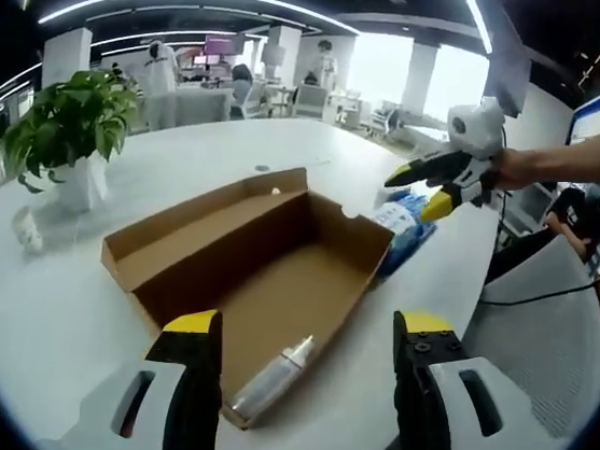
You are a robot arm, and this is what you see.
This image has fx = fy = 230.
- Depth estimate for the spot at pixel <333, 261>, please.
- I'd estimate 14.1 inches.
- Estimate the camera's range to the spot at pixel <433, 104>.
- The camera is 139.0 inches from the spot at pixel <433, 104>.
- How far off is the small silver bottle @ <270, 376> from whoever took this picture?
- Around 7.2 inches.
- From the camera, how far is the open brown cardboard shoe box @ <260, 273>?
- 12.4 inches from the camera.
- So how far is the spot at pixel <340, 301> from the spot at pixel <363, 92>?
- Best guess: 211.8 inches.
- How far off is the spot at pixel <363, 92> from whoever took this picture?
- Depth: 174.9 inches.
